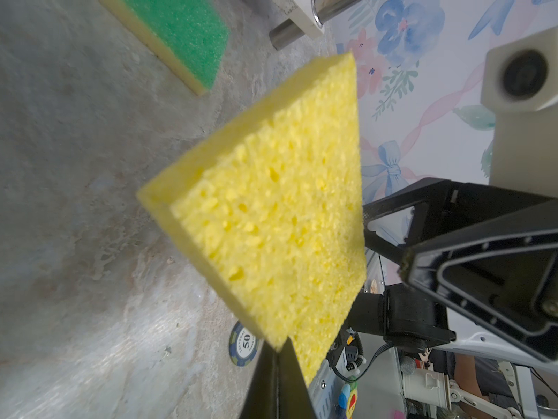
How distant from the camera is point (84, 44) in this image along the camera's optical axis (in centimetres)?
14.7

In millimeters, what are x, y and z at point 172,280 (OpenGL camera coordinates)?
(-80, -50, -174)

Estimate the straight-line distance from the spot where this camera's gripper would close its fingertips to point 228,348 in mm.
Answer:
140

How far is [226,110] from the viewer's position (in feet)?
0.797

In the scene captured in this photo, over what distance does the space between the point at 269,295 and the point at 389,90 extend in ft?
2.164

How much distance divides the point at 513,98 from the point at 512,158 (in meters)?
0.032

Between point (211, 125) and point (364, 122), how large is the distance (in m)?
0.525

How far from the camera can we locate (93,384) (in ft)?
0.425

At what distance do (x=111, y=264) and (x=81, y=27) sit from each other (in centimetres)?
13.9

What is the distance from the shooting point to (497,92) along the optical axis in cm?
13.4

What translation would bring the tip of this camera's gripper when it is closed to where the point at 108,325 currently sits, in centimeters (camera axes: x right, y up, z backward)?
(-10.1, -1.2, -4.6)

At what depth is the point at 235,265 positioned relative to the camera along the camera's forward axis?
0.062m

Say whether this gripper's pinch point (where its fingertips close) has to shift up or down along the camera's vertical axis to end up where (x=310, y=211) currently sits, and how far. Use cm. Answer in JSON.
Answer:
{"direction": "up", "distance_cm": 5.2}

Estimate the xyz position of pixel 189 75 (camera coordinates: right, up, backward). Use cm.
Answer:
(-7.4, 10.2, -19.4)

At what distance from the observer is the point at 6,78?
0.118 m

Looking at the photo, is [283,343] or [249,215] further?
[283,343]

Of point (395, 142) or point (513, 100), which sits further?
point (395, 142)

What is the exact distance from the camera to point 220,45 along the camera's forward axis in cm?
21.9

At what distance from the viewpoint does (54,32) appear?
13.5 cm

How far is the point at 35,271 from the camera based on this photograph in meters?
0.117

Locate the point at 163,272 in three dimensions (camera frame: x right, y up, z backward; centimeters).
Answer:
(-8.5, -4.3, -17.0)

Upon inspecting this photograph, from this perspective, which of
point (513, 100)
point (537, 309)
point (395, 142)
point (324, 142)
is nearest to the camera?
point (324, 142)

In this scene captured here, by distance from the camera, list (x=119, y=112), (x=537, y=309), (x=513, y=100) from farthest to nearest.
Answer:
(x=119, y=112) > (x=513, y=100) > (x=537, y=309)

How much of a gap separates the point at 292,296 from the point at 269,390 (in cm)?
2.8

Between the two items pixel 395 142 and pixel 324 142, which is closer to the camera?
pixel 324 142

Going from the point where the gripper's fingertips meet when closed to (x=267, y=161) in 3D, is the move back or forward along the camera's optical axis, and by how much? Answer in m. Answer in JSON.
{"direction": "back", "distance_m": 0.028}

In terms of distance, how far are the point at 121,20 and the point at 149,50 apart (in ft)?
0.069
